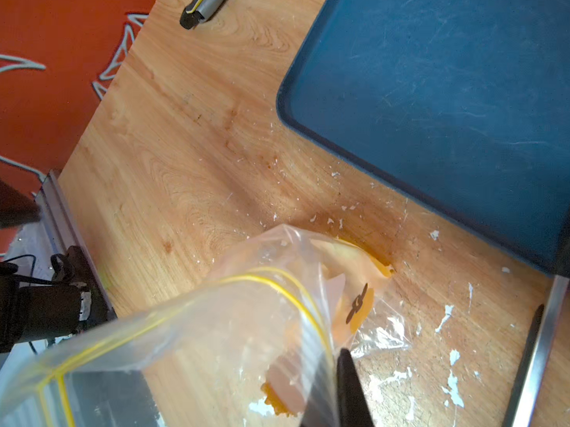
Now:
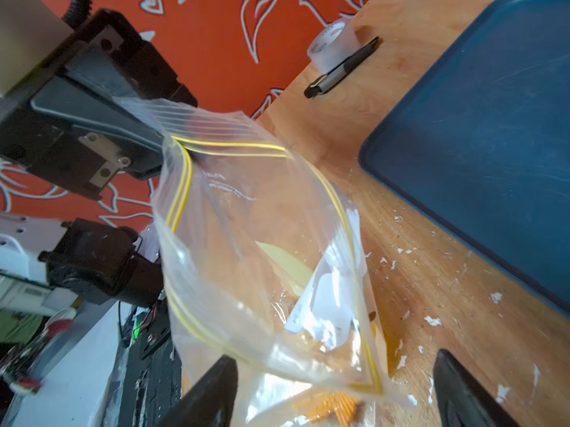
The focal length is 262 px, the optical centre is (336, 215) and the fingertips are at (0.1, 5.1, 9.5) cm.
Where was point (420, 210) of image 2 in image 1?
[355, 164]
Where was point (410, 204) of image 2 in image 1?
[344, 159]
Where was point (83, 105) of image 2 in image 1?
out of view
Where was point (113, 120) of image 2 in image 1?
out of view
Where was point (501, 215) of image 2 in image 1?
[430, 159]
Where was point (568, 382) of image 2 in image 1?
[493, 289]
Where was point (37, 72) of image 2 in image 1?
out of view
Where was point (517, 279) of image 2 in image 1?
[448, 217]
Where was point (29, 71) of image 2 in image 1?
out of view
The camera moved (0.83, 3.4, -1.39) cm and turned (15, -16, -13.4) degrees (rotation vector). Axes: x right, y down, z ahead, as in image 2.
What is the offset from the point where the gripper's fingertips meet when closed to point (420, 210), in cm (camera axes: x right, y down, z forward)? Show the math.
Match in image 1: (355, 164)
Lens distortion: small, but non-square pixels can throw off triangulation
Estimated depth ~ 22.7 cm
Right of the camera = (x - centre x) * depth / focal length = (420 - 336) * 22.7 / 262 = 7.3 cm
Down from the camera = (y - centre y) * depth / focal length = (210 - 215) * 22.7 / 262 = -0.4 cm
From the fingertips = (right, down, depth) - fingertips = (7.3, -0.4, 22.7) - (0.1, 5.1, 9.5) = (7.2, -5.5, 13.2) cm
Between the fingers? no
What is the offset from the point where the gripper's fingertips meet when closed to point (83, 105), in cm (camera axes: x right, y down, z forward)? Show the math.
Match in image 1: out of view, so can't triangulate
Estimated depth ~ 13.5 cm
Right of the camera ~ -13.1 cm
Down from the camera ~ -5.3 cm
From the fingertips = (right, down, depth) - fingertips = (-13.1, -5.3, 13.5) - (0.1, 5.1, 9.5) = (-13.2, -10.4, 4.0) cm
Between the fingers? no
